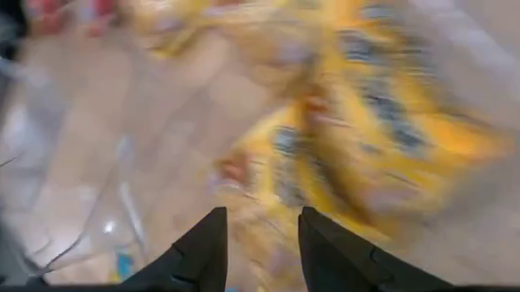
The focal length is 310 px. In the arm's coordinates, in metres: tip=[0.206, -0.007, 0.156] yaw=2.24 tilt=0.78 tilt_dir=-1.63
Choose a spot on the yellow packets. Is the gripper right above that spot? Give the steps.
Yellow packets: pixel (365, 142)
Going straight down, the gripper lands at: (379, 216)
Gap right in the picture ≈ 0.010 m (measured parallel to the ground, though from here the point appears left of the landing spot)
Gap up in the picture ≈ 0.046 m
Picture right, in the arm's axes = (cos(yaw), sin(yaw)) = (cos(2.24), sin(2.24)) = (-0.620, 0.784)
Picture up, in the arm's axes = (-sin(yaw), cos(yaw)) = (-0.784, -0.620)
Move = gap right · picture right + gap up · picture up = 0.010 · (-0.620, 0.784) + 0.046 · (-0.784, -0.620) = (-0.042, -0.021) m
New position = tip + move = (0.206, -0.007) + (-0.042, -0.021) = (0.164, -0.028) m
Distance to move = √((-0.042)² + (-0.021)²) = 0.047 m
Lined up (within 0.02 m)? 0.047 ≥ 0.02, so no
